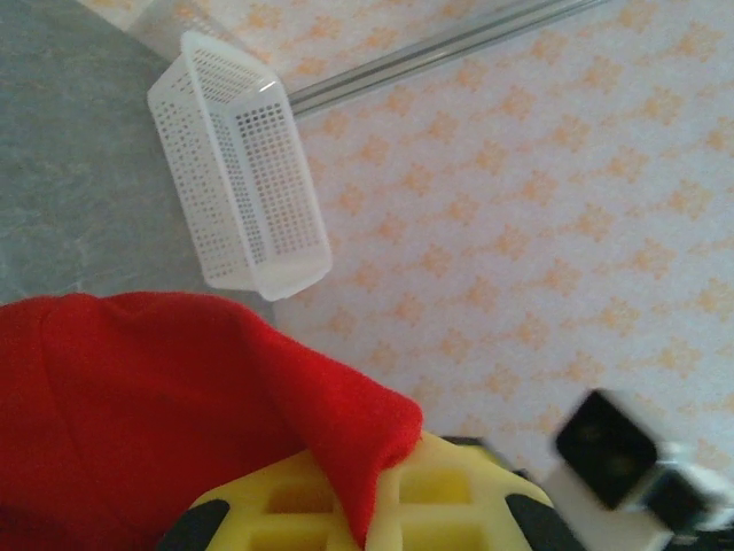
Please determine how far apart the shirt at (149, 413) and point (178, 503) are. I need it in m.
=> 0.019
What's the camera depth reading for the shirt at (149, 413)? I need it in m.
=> 0.095
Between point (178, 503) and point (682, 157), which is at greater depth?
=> point (682, 157)
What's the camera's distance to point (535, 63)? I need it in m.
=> 0.708
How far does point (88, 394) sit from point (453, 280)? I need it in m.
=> 0.680
